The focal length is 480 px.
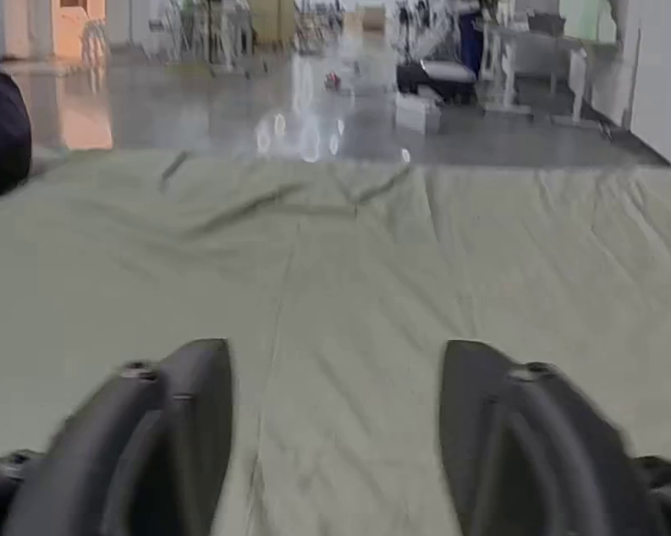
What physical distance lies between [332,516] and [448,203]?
0.624m

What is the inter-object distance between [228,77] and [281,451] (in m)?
5.237

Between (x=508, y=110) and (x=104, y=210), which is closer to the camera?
(x=104, y=210)

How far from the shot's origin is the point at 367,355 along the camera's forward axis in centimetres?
49.2

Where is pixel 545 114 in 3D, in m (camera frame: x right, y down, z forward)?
(1.824, -1.245, 3.744)

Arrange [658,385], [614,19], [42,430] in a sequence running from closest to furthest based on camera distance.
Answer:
[42,430], [658,385], [614,19]

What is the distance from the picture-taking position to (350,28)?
6.267 metres

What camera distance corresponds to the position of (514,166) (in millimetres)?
2639

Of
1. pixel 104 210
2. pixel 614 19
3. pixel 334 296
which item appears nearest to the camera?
pixel 334 296

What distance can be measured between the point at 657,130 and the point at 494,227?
2.785 m

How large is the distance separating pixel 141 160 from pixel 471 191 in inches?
27.50

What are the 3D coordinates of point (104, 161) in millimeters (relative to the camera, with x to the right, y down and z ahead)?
(-516, -216, 977)

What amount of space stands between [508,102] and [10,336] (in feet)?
13.429

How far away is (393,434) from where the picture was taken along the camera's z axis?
403 millimetres

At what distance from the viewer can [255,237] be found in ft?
2.319

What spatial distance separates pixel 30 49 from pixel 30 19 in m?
0.494

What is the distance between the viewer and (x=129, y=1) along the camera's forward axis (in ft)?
18.958

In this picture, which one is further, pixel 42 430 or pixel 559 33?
pixel 559 33

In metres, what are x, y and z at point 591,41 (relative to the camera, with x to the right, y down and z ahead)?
(2.064, -1.687, 3.165)

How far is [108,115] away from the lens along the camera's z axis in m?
3.580

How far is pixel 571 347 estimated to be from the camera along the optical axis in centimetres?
49.7

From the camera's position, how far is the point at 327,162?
1.019 metres
